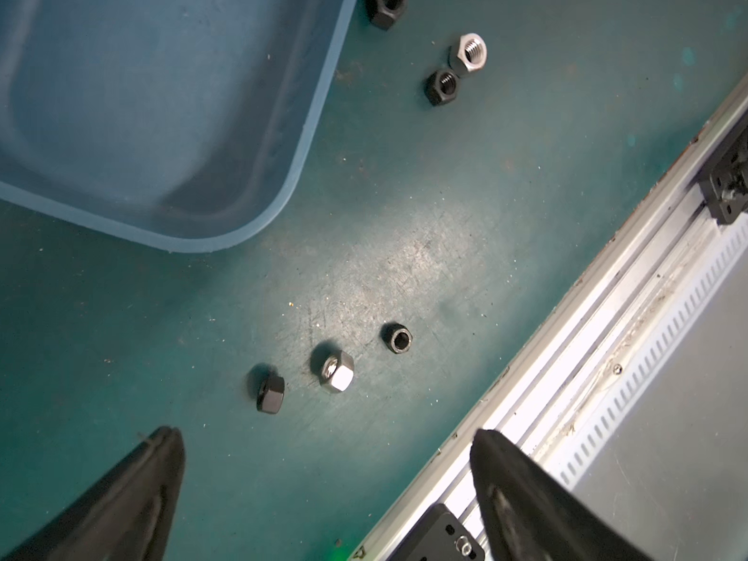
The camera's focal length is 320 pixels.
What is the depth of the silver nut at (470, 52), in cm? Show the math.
Actual size ≈ 3.0 cm
Endpoints: (449, 63), (485, 45)
Apparent size = √((485 − 449)² + (63 − 45)²) = 40 px
Distance = focal length × actual size ÷ apparent size = 320 × 3.0 ÷ 40 = 24.0 cm
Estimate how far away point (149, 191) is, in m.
0.18
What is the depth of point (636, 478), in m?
0.34
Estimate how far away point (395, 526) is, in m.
0.25
